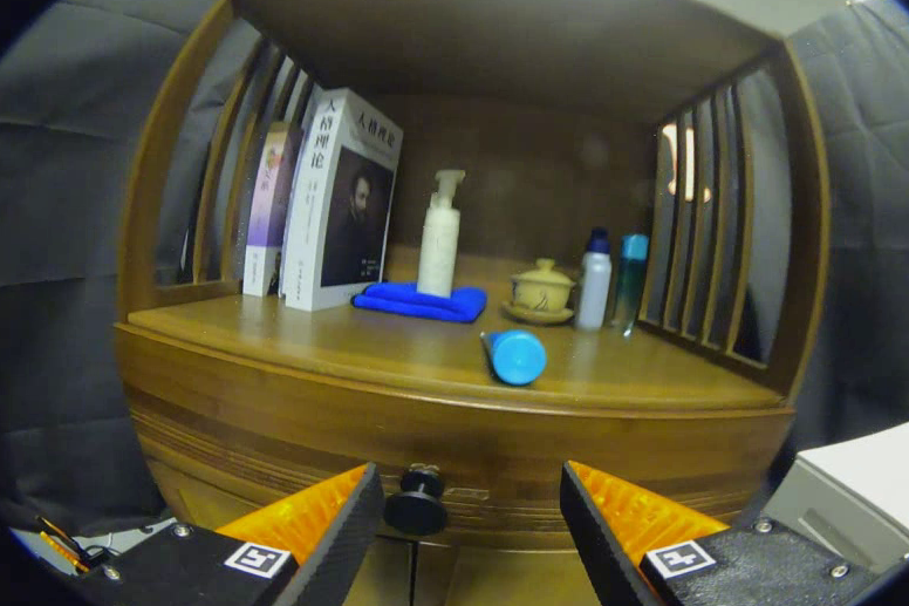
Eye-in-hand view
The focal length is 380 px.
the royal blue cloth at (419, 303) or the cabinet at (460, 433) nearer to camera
the cabinet
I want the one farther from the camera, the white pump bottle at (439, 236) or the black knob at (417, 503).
the white pump bottle
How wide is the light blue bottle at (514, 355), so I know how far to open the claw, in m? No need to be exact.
0.04 m
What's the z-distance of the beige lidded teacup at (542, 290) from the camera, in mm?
438 mm
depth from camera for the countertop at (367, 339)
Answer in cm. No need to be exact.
29 cm
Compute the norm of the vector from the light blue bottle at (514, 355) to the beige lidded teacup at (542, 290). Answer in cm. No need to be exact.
23 cm
